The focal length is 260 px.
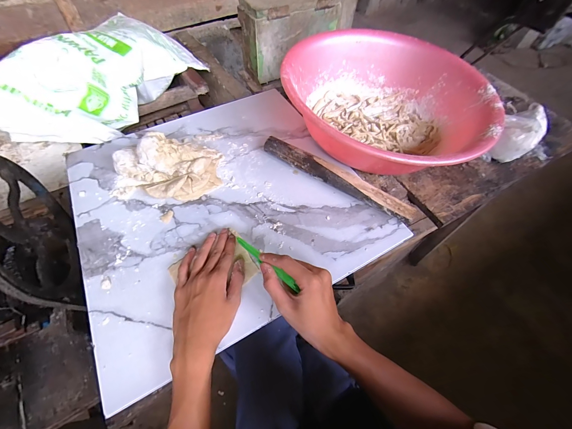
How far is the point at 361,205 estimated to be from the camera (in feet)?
1.533

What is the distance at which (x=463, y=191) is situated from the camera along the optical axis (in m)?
0.507

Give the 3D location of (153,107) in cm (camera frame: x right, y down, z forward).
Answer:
(-53.6, -43.3, 103.6)

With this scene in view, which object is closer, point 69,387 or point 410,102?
point 69,387

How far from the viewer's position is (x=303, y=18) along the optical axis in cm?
88.8

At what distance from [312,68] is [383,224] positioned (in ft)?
1.283

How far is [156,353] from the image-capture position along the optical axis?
13.11 inches

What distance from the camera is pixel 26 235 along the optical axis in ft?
1.359

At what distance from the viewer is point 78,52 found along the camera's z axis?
0.800 meters

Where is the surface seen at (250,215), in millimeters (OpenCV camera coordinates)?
(-63, 2, 451)

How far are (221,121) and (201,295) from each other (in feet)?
1.365

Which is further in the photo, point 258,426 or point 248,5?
point 248,5

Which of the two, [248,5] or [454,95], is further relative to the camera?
[248,5]

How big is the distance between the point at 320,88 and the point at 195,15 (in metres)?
1.237

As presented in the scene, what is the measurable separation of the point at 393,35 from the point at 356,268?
557mm

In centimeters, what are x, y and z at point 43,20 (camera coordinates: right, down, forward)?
(-101.7, -81.4, 107.5)

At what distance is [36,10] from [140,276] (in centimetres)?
139.1

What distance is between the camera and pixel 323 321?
31.7 cm

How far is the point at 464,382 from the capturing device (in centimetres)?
116.5

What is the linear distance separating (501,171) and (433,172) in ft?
0.485

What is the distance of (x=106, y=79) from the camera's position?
81.8 cm

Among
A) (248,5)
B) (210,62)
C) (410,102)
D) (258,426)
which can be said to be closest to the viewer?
(258,426)

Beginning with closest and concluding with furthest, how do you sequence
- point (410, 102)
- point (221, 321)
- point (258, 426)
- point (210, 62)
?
1. point (221, 321)
2. point (258, 426)
3. point (410, 102)
4. point (210, 62)
